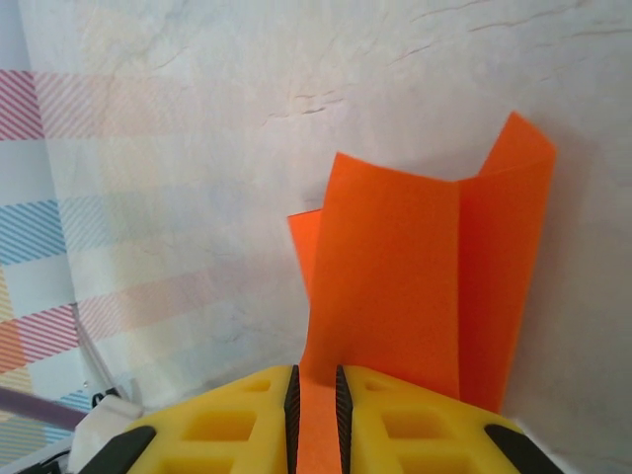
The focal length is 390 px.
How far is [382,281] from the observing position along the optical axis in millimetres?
82

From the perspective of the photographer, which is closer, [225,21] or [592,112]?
[592,112]

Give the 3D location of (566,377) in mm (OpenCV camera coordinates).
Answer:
(51, 28, 77)

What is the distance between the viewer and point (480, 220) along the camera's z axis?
0.262 ft

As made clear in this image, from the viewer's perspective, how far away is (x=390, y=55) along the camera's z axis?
92mm

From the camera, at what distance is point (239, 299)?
177mm

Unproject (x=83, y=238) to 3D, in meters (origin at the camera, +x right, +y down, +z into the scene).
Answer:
(-0.252, 0.000, 0.426)

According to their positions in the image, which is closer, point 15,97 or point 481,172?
point 481,172

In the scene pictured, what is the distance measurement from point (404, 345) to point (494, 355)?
0.02 meters

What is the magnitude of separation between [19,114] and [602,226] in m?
0.65

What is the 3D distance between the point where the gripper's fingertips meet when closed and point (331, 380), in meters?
0.004

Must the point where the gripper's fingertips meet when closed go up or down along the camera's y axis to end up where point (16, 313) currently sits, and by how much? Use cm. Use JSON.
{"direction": "down", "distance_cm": 7.8}

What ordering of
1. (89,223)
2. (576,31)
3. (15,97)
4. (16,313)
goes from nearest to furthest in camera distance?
(576,31)
(89,223)
(15,97)
(16,313)

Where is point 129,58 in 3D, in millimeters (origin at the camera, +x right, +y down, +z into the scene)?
(-102, -101, 217)

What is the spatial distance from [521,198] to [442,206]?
0.01 m

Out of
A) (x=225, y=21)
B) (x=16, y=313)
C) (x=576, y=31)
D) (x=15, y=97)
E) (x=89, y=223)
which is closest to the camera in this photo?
(x=576, y=31)

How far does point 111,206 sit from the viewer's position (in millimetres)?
312

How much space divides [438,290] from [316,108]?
0.07 metres

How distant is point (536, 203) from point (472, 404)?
0.05 m

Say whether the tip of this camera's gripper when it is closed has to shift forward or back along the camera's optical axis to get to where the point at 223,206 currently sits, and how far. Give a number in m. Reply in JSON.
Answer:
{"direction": "forward", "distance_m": 0.077}

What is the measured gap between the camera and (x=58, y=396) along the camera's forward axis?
659 mm

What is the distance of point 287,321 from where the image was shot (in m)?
0.15

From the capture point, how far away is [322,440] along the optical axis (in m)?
0.10

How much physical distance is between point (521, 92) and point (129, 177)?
24.7 cm

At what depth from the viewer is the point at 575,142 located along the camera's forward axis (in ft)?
0.22

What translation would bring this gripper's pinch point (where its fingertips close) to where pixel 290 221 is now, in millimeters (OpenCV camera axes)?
(-8, -41, 40)

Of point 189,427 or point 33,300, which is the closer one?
point 189,427
